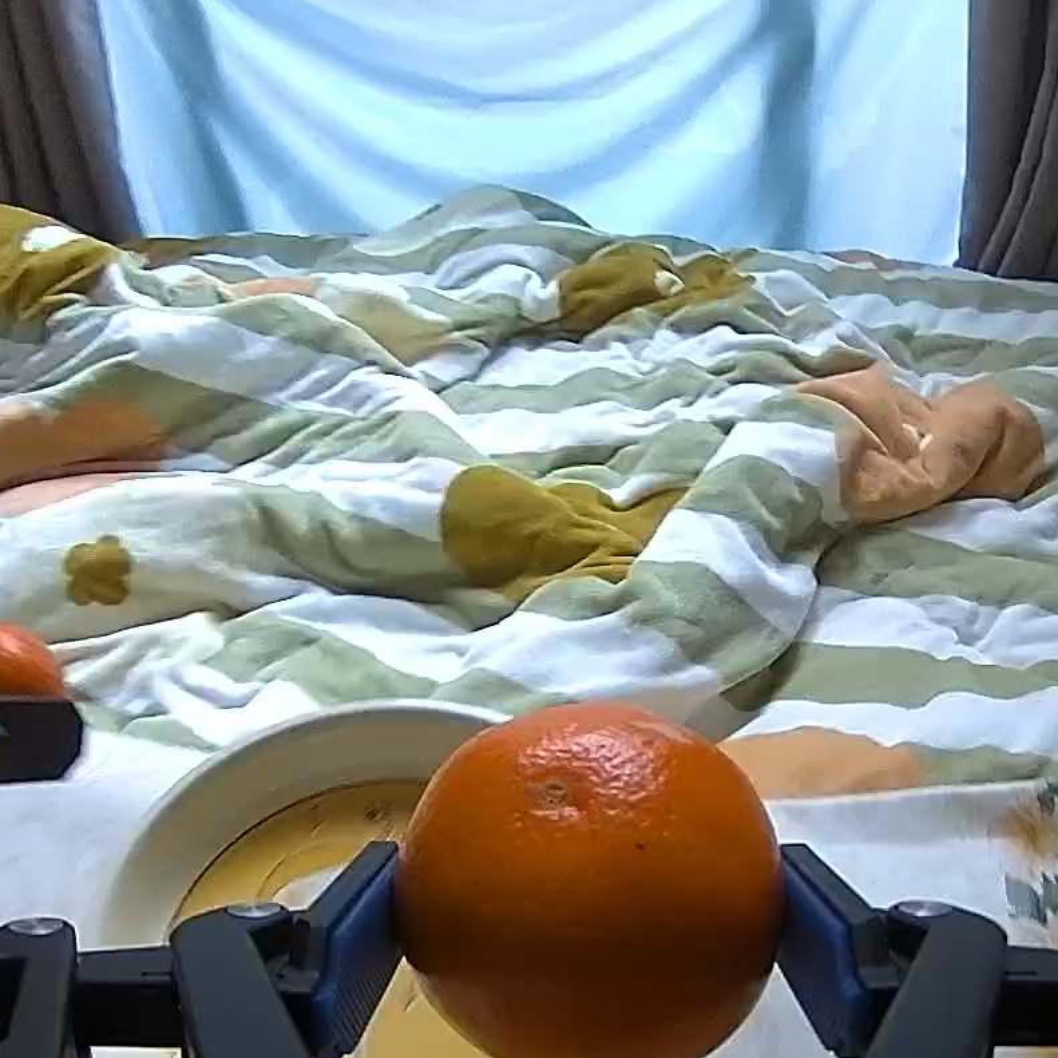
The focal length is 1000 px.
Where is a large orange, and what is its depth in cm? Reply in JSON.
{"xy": [585, 875], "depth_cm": 11.1}
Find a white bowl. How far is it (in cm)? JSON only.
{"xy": [363, 741], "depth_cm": 36.5}
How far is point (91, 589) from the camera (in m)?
0.734
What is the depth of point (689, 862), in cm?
11.4
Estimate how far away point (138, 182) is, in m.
1.372
